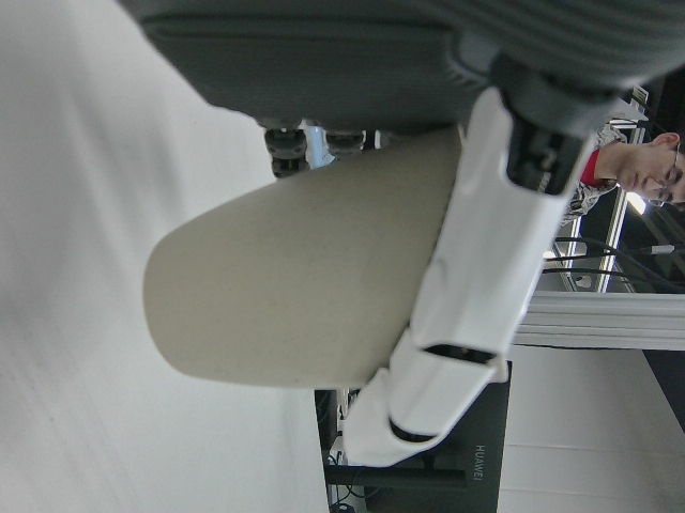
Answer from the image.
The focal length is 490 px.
- camera distance pixel <438, 133> minus pixel <597, 115>: 4 cm
- pixel <345, 273> depth value: 11 cm
- pixel <77, 410>/pixel <348, 104> closer to camera: Pixel <348, 104>
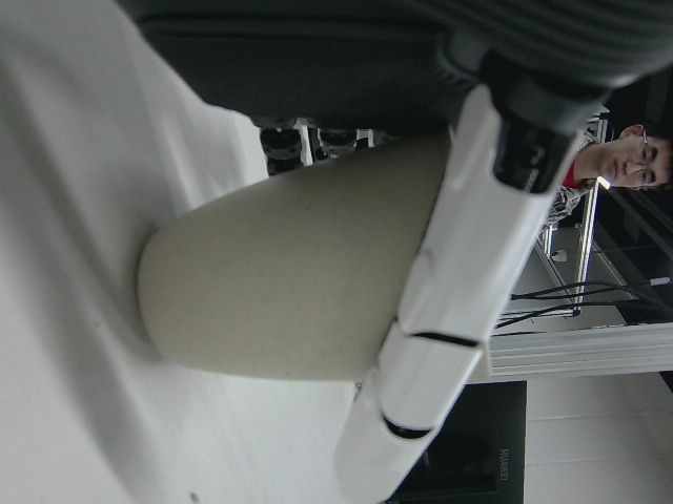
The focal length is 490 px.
- camera distance pixel <100, 355> minus pixel <3, 379>: 3 cm
- pixel <425, 57> depth value: 8 cm
- pixel <558, 147>/pixel <40, 401> closer to camera: Pixel <558, 147>
